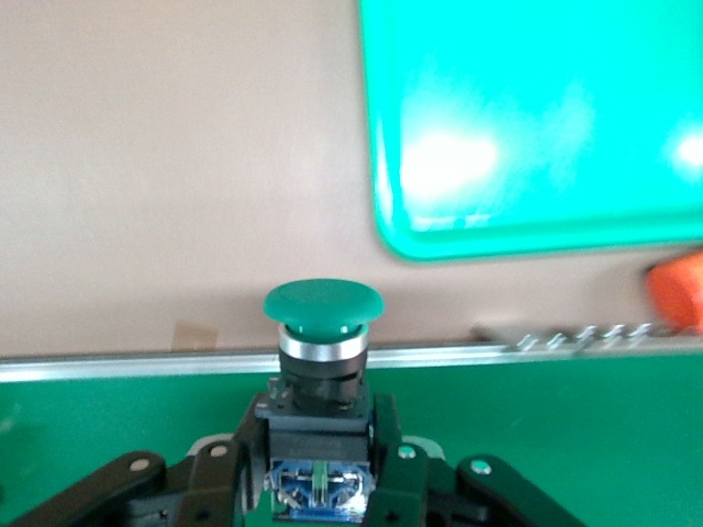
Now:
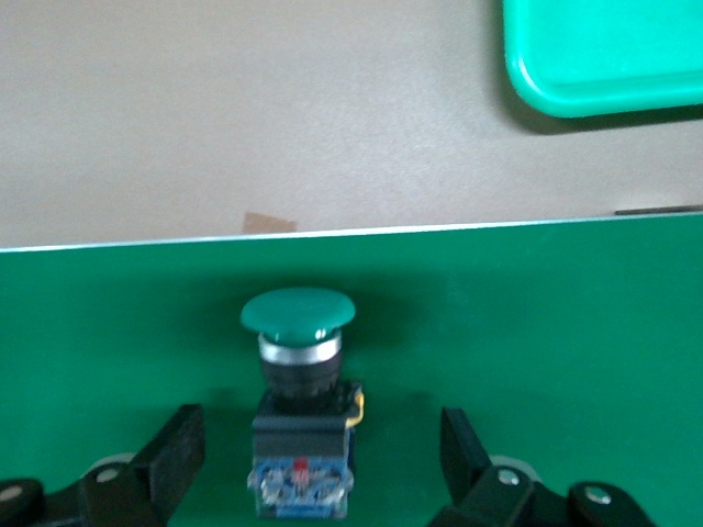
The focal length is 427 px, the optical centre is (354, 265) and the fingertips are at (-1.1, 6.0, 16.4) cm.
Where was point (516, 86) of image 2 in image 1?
[385, 233]
